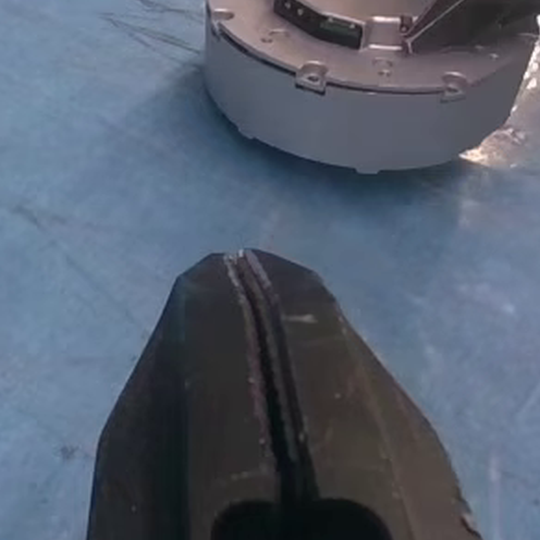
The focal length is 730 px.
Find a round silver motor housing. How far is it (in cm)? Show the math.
Location: (337, 95)
Edge pixels: (206, 49), (529, 60)
Apparent span = √((529 - 206)² + (60 - 49)²) = 323 px
True span ≈ 8.4 cm
Depth = focal length × true span / apparent span = 730 × 8.4 / 323 = 19.0 cm
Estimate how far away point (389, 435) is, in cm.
6.5
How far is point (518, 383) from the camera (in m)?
0.16
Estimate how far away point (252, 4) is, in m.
0.20
